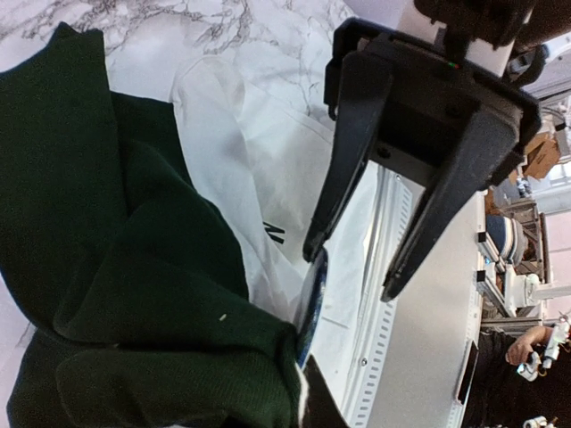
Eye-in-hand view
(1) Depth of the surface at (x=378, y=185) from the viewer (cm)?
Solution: 41.3
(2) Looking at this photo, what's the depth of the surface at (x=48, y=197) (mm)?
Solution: 153
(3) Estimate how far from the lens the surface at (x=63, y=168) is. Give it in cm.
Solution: 16.1
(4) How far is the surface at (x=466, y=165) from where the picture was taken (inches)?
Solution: 3.7
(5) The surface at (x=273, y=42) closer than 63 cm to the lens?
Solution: yes
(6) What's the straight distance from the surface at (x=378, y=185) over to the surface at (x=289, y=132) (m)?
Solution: 0.177
